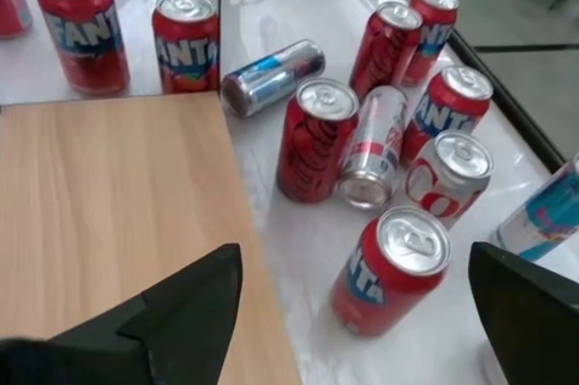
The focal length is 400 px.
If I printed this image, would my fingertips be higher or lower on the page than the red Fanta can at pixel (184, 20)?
Lower
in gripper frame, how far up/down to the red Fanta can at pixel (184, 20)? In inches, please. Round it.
Up by 3 inches
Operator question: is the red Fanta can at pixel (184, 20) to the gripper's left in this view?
Yes
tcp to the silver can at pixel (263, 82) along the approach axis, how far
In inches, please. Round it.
Approximately 15 inches
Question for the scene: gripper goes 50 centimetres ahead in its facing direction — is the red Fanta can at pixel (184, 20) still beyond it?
No
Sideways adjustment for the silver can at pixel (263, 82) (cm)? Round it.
Left by 8 centimetres
